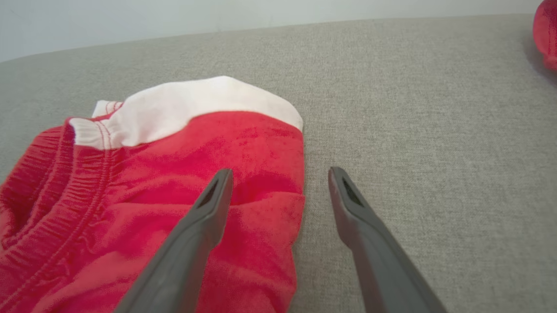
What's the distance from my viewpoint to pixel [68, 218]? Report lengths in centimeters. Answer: about 13.0 cm
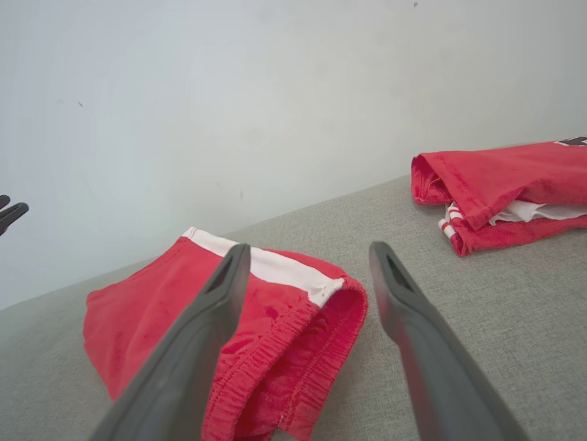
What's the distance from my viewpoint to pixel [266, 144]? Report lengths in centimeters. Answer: about 57.0 cm
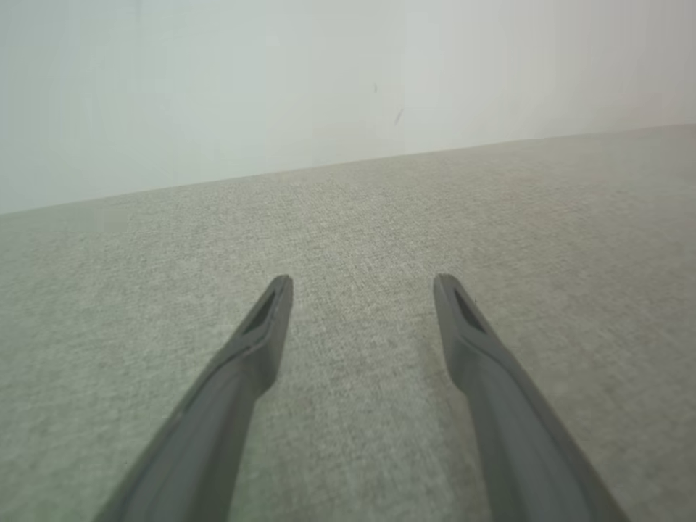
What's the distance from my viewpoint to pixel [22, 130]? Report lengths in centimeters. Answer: about 36.1 cm
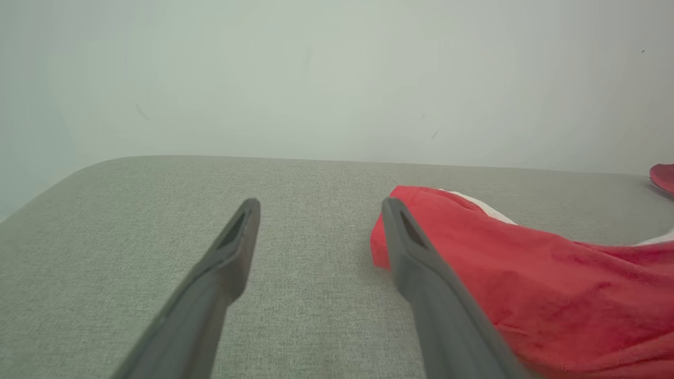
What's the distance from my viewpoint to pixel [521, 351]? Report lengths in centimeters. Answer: about 19.0 cm
